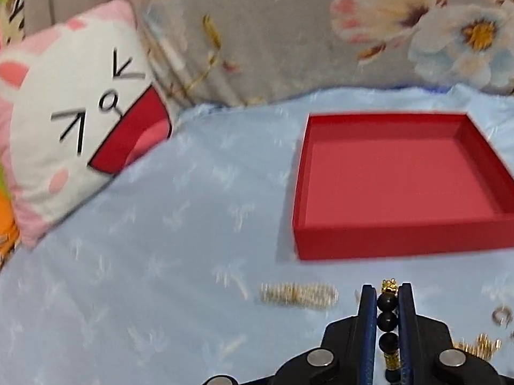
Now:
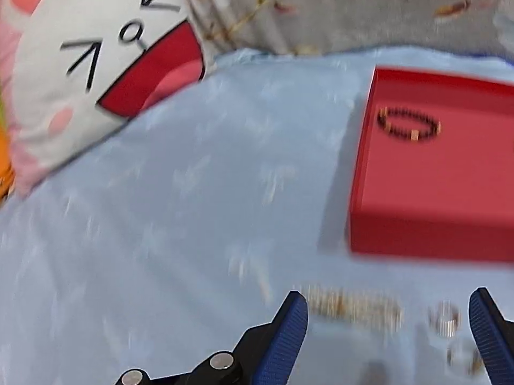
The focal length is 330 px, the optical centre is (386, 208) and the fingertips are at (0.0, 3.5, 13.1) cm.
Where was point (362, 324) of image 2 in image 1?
[310, 305]
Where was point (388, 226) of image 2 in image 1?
[324, 237]
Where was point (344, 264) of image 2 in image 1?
[295, 268]
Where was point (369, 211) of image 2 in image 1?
[310, 228]
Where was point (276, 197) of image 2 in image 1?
[243, 226]
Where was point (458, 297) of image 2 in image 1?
[379, 281]
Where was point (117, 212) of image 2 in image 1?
[122, 250]
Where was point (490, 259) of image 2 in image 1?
[406, 253]
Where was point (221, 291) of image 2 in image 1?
[212, 297]
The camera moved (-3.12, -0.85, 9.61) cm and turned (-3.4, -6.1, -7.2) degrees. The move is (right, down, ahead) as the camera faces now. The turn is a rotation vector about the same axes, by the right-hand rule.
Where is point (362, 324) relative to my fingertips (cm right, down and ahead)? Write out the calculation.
Same point in image 1: (310, 305)
Lens distortion: small
With the camera's turn undone = (310, 305) rotated by (3.4, 6.1, 7.2) degrees = (337, 275)
Disparity in y = 275 - 324 = -49 px
Pixels from centre = 275 - 208 = 67 px
Depth = (focal length * move down - pixels from centre * move ahead) / disparity = (330 * (-0.85) - 67 * 9.61) / (-49) = (-280.5 - 643.87) / (-49) = -924.37 / (-49) = 18.9 cm
Right of the camera ≈ -1.5 cm
Down from the camera ≈ 7.0 cm
Offset = (right, down, depth) - fingertips = (-1.5, 7.0, 18.9) - (0.0, 3.5, 13.1) = (-1.5, 3.5, 5.8) cm
Between the fingers? no
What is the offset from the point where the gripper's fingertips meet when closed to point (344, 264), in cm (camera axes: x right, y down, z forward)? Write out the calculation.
Same point in image 1: (295, 268)
Lens distortion: small
With the camera's turn undone = (295, 268) rotated by (3.4, 6.1, 7.2) degrees = (327, 238)
Disparity in y = 238 - 264 = -26 px
Pixels from centre = 238 - 208 = 30 px
Depth = (focal length * move down - pixels from centre * move ahead) / disparity = (330 * (-0.85) - 30 * 9.61) / (-26) = (-280.5 - 288.3) / (-26) = -568.8 / (-26) = 21.9 cm
Right of the camera = (x - centre x) * depth / focal length = (344 - 386) * 21.9 / 330 = -2.8 cm
Down from the camera = (y - centre y) * depth / focal length = (264 - 208) * 21.9 / 330 = 3.7 cm
Offset = (right, down, depth) - fingertips = (-2.8, 3.7, 21.9) - (0.0, 3.5, 13.1) = (-2.8, 0.2, 8.8) cm
Between the fingers? no
